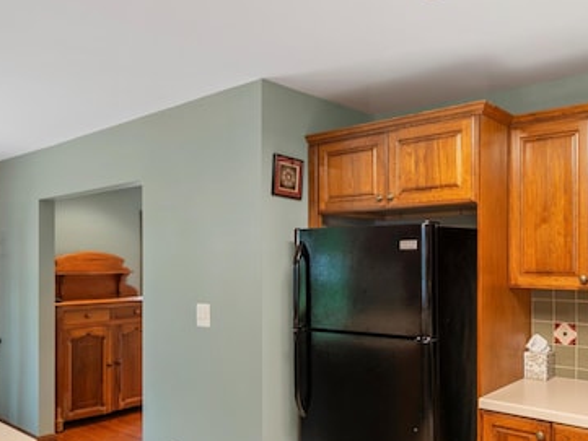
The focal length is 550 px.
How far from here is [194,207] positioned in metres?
3.10

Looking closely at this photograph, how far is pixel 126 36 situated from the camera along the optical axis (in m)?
2.34

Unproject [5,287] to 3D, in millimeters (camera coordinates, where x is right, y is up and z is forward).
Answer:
(-2422, -583, 4917)

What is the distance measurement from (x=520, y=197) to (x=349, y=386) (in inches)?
47.0

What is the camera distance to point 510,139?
8.30 ft

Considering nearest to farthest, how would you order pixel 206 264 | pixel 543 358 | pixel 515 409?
pixel 515 409 < pixel 543 358 < pixel 206 264

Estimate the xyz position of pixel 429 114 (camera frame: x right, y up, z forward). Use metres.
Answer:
(0.62, 0.48, 2.46)

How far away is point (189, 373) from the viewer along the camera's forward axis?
3068 millimetres

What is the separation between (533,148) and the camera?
245 cm

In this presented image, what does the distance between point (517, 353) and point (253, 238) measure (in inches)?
56.6

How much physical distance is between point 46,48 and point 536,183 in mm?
2225

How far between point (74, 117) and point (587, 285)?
3.10m

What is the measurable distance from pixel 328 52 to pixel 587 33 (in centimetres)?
106

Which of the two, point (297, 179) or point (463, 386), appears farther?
point (297, 179)

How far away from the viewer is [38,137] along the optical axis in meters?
4.17

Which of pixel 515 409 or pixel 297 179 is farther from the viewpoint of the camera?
pixel 297 179

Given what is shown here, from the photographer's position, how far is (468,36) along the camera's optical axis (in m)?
2.21

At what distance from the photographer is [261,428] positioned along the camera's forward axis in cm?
266

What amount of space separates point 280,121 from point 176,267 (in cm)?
103

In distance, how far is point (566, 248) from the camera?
2316 mm

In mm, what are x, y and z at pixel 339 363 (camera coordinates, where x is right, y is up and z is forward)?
(219, -678, 2532)

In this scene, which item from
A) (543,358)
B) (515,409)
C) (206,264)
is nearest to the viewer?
(515,409)

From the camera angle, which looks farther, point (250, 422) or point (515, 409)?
point (250, 422)
